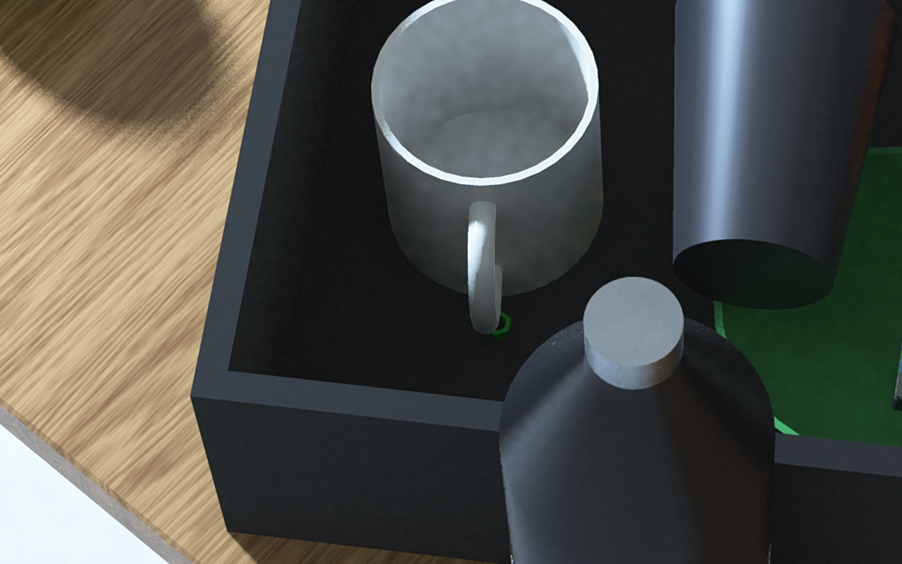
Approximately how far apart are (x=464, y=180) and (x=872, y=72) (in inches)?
6.17

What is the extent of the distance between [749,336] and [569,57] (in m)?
0.128

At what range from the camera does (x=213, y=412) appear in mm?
1339

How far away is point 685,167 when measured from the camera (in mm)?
1381

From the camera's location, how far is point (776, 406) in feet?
4.657

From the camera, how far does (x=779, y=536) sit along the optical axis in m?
1.361

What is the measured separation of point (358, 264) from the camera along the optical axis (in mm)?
1483

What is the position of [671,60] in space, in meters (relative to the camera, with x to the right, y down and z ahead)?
(0.090, -0.090, 1.518)

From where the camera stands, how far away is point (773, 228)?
4.440 ft

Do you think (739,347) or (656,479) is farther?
(739,347)

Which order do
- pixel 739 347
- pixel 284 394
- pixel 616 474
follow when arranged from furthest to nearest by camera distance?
pixel 739 347 → pixel 284 394 → pixel 616 474

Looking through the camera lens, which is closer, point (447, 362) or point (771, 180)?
point (771, 180)

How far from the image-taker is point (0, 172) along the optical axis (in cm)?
151.5

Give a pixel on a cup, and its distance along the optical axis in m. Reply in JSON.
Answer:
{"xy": [772, 142], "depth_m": 1.363}

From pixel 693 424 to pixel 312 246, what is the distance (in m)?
0.369

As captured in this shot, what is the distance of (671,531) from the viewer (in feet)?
3.819

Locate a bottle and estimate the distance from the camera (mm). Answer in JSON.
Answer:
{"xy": [638, 440], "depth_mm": 1143}

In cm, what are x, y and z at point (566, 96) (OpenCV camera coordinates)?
(4.5, -7.3, 147.2)

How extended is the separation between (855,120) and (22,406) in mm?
346
